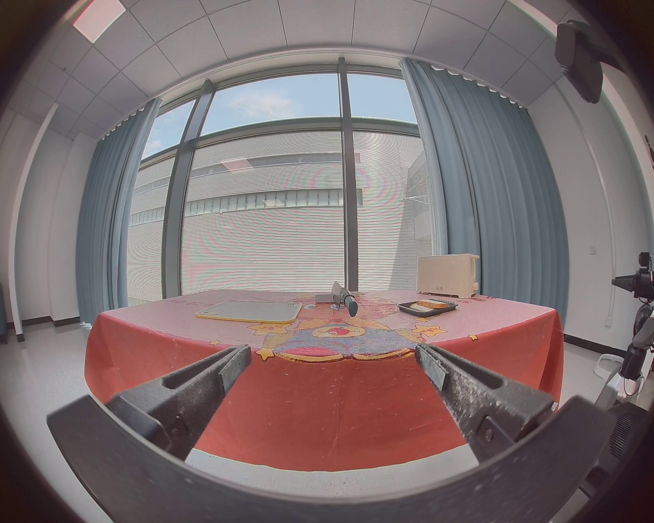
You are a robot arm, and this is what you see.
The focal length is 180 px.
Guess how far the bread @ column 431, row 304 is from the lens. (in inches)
15.8 inches.
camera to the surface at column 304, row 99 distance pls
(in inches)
48.3 inches.
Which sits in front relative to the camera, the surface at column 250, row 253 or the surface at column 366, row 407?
The surface at column 366, row 407.
